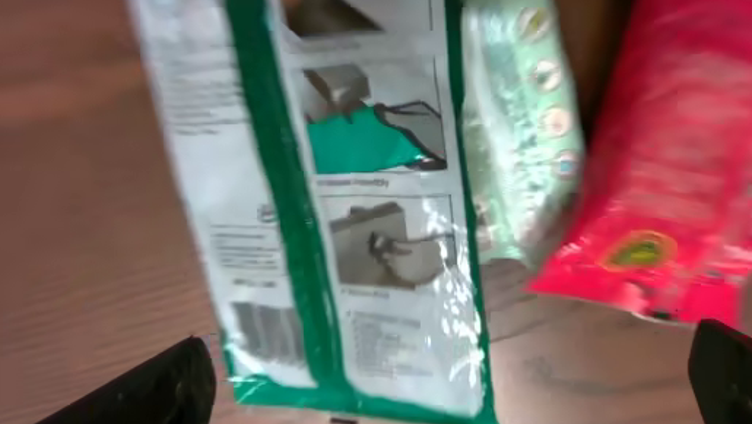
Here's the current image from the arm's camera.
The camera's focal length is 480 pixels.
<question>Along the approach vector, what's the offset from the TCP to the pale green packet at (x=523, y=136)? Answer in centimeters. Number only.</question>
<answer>11.6</answer>
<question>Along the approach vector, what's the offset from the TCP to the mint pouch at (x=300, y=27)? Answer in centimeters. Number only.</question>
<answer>10.0</answer>
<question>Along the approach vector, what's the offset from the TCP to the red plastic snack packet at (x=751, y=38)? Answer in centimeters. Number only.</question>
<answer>10.8</answer>
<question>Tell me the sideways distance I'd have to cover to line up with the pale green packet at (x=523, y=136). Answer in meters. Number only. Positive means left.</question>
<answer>-0.034</answer>
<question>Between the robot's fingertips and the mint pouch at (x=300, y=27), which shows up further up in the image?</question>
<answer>the mint pouch at (x=300, y=27)</answer>
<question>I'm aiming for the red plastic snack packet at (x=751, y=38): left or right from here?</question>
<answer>right</answer>
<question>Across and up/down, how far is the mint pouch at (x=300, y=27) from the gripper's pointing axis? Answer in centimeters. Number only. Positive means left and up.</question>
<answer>[4.9, 5.7]</answer>
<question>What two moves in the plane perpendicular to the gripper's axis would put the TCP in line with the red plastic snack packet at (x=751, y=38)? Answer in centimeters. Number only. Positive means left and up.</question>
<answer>[-11.3, 5.3]</answer>
